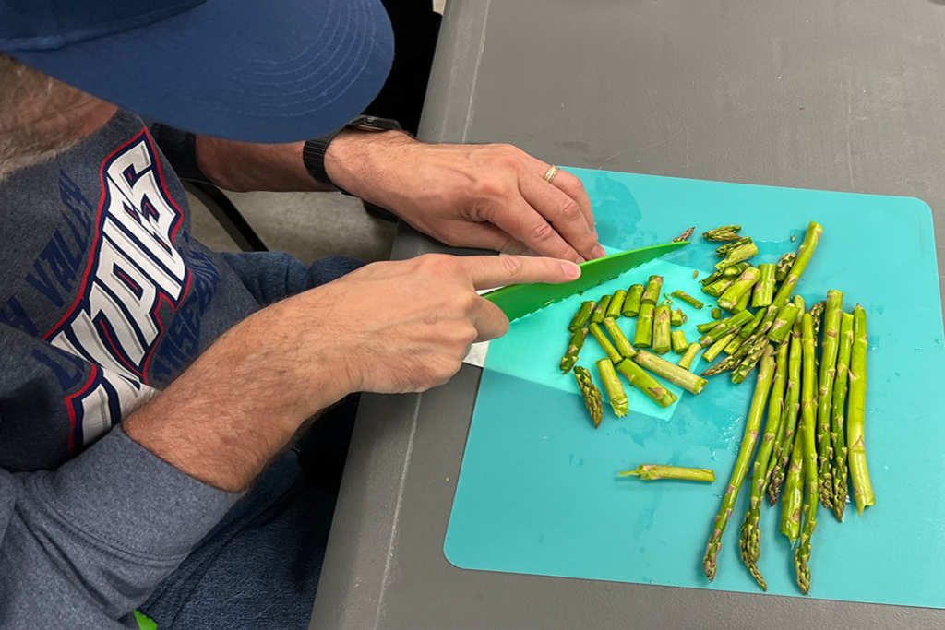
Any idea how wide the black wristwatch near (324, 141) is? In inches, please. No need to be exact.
2 inches
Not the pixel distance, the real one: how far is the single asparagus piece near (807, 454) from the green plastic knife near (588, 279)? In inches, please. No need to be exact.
7 inches
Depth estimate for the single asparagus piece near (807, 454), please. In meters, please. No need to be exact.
0.62 meters
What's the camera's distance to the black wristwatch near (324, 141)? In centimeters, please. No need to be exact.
72 centimeters
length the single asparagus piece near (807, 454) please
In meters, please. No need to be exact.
0.17 meters
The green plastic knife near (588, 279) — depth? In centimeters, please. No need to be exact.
67 centimeters
